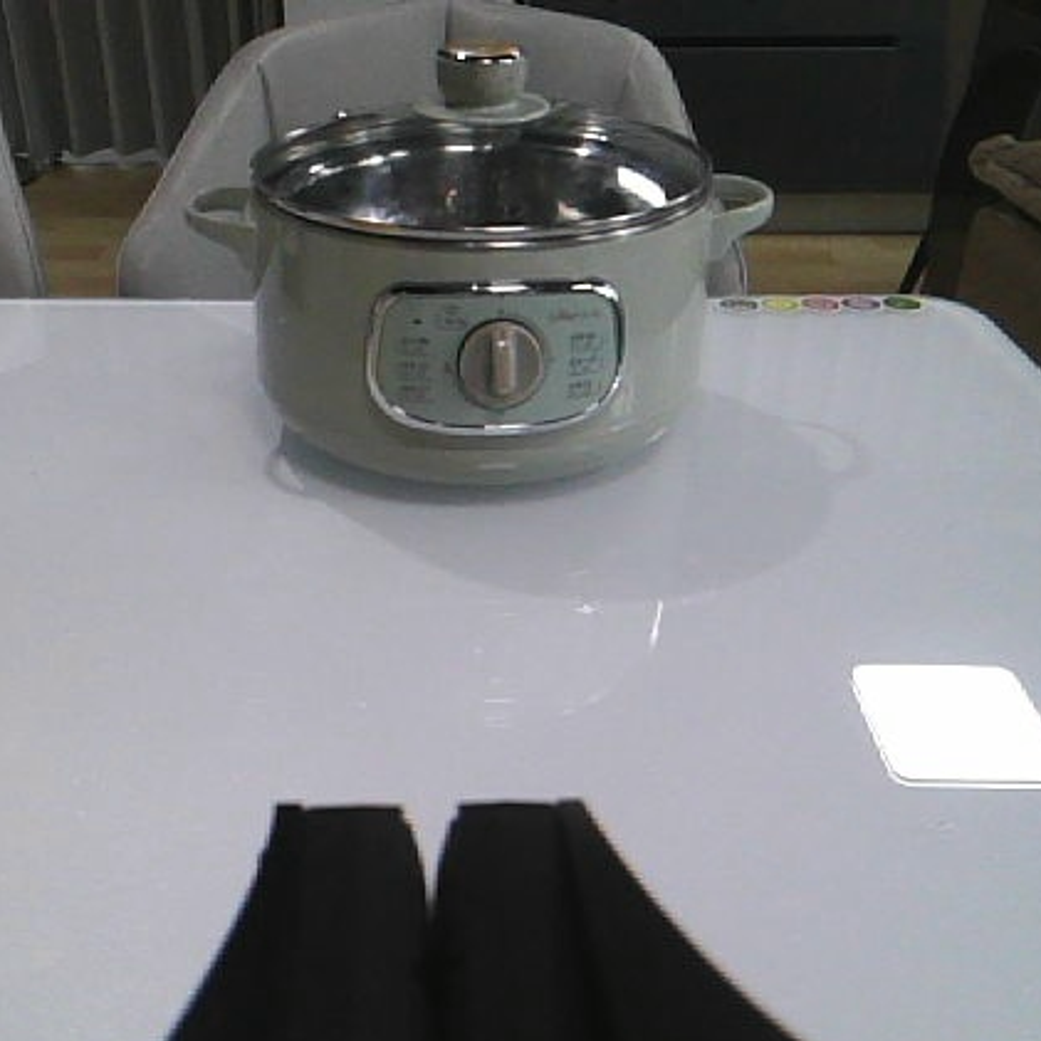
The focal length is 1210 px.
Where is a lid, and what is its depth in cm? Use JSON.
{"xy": [500, 166], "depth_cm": 61.9}
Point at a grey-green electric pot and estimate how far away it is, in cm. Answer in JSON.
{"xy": [478, 260], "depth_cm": 54.4}
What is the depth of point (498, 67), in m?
0.60
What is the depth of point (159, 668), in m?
0.51
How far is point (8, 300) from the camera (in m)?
0.88
